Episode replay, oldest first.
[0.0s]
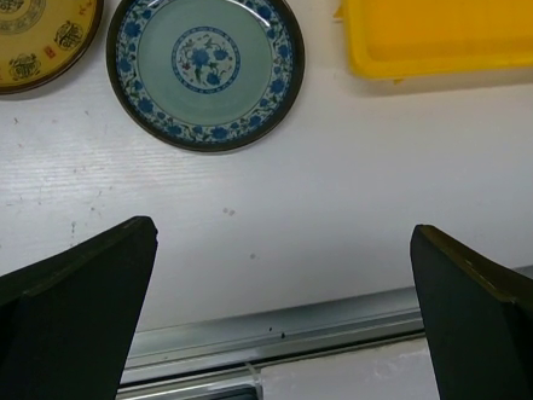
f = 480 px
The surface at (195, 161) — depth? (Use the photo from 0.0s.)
38.1 centimetres.
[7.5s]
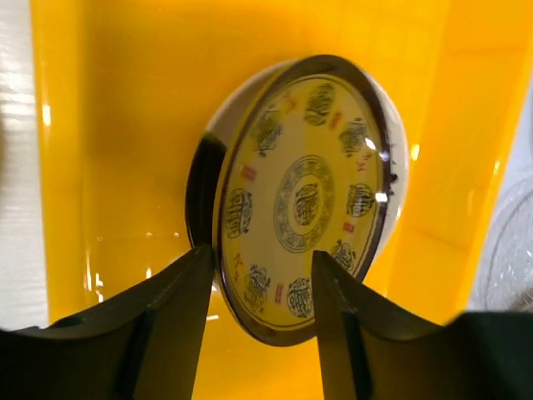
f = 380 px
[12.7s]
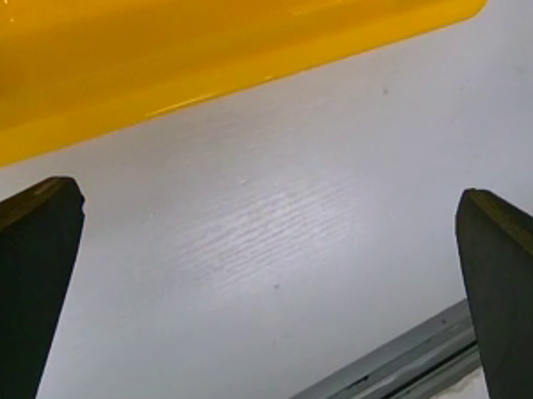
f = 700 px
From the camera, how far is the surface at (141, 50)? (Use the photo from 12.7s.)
30.2 centimetres.
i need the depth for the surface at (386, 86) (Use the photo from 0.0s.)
39.5 centimetres.
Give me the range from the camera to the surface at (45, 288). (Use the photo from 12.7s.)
13.6 centimetres.
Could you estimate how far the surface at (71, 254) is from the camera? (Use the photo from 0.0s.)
11.4 centimetres.
